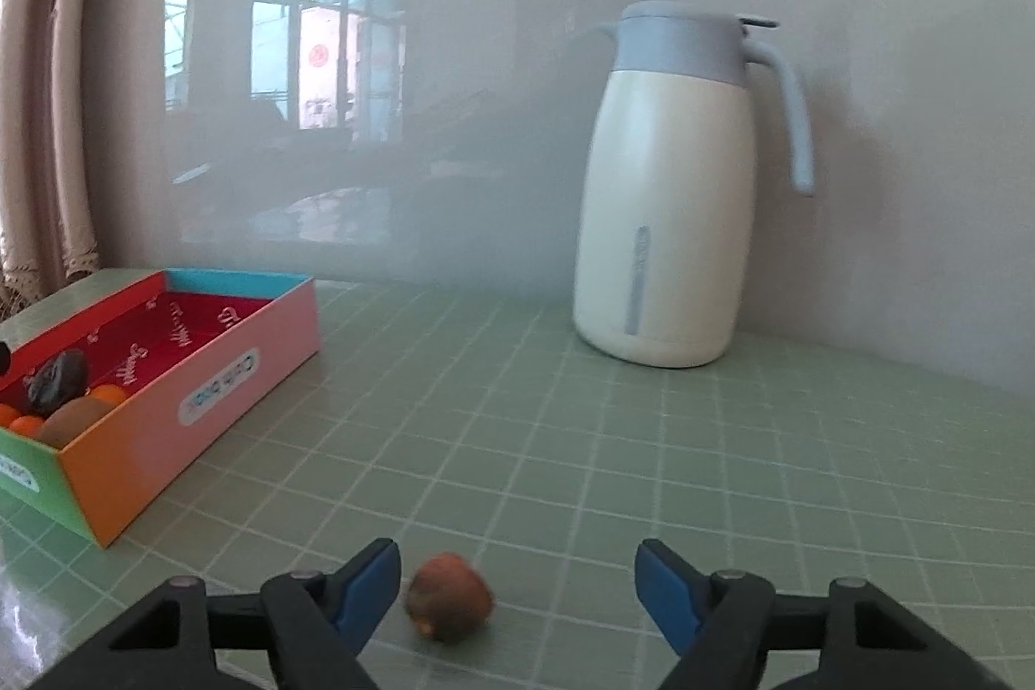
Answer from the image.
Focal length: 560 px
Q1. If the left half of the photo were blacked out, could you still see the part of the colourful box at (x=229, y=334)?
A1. No.

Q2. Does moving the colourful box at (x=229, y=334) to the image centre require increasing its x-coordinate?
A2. Yes.

